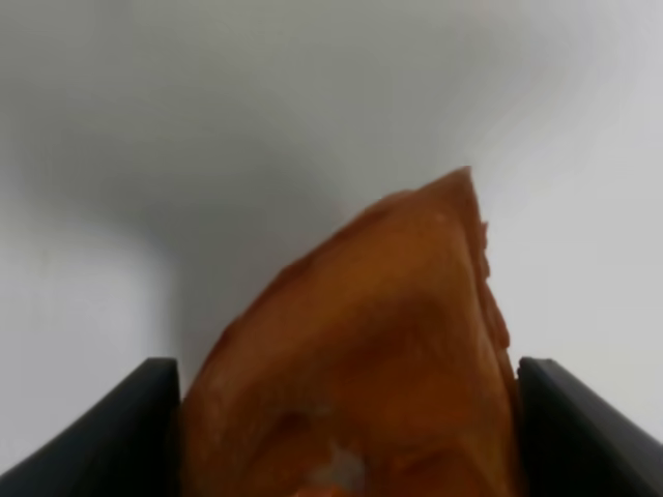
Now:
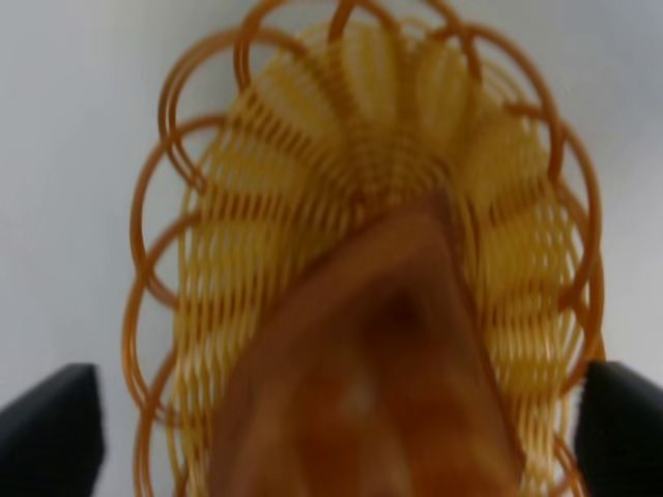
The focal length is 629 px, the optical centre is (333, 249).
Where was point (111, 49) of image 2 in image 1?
out of view
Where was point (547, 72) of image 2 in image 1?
out of view
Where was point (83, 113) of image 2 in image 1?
out of view
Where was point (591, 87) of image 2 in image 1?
out of view
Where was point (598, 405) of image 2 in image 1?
on the gripper
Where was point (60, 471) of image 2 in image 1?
on the gripper
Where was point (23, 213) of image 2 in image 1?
out of view
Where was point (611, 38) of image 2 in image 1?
out of view
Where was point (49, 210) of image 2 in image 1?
out of view
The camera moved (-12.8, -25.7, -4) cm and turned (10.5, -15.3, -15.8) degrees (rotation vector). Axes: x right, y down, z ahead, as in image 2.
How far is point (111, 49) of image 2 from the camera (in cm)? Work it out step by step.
Match in image 1: out of view, so can't triangulate
Depth ≈ 19.3 cm
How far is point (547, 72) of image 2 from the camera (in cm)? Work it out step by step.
Match in image 1: out of view, so can't triangulate
Depth ≈ 17.5 cm
